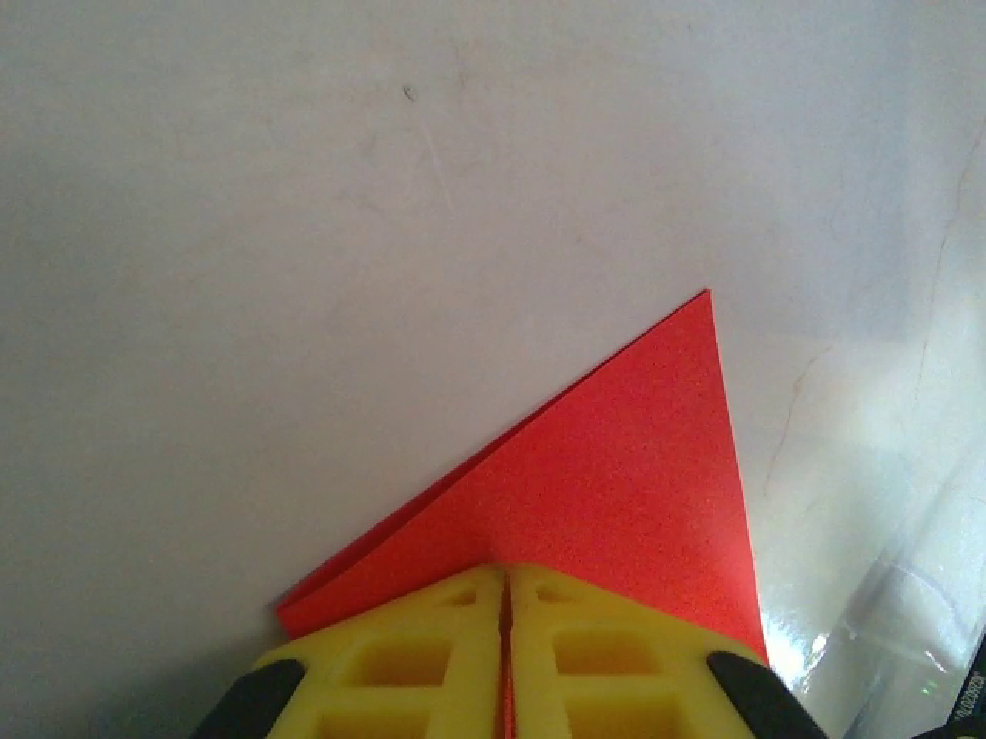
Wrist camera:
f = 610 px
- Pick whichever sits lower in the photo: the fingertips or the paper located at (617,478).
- The fingertips
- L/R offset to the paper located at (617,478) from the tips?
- Right: 2.1 cm
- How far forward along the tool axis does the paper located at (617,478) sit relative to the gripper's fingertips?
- ~2.2 cm
